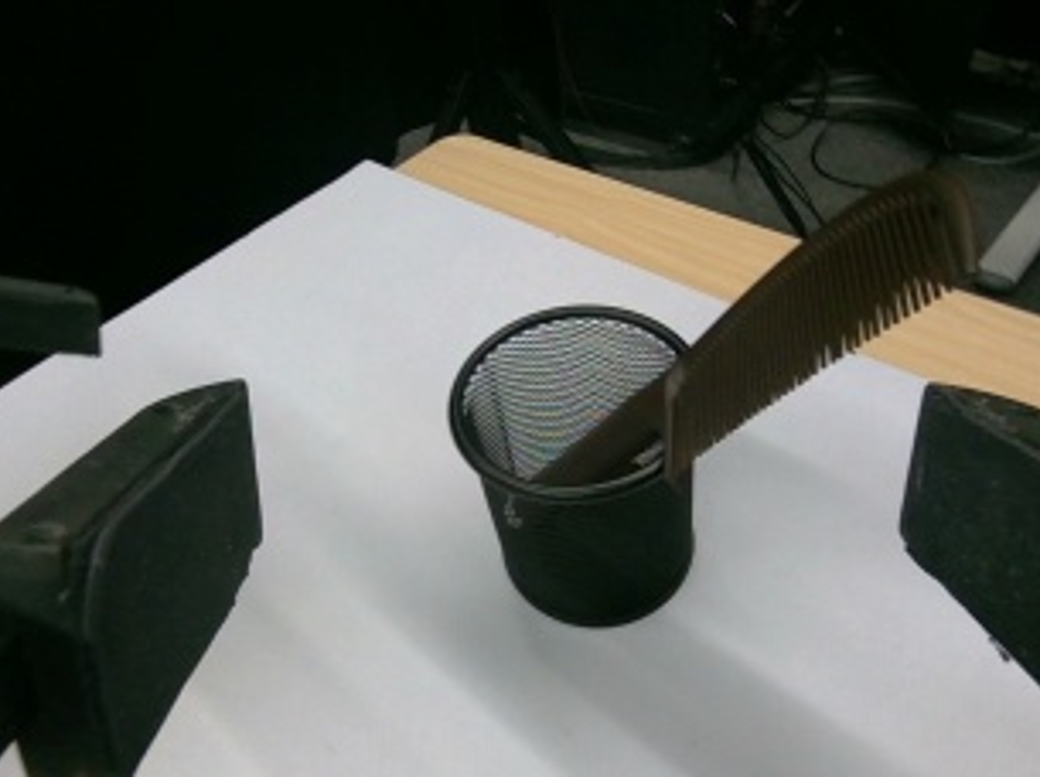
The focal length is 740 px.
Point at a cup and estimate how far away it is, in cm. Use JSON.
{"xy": [598, 540], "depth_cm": 25.4}
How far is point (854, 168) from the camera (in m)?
1.596
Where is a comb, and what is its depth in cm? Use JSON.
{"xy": [888, 257], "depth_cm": 17.4}
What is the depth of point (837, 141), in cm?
167.9
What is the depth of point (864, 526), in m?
0.312
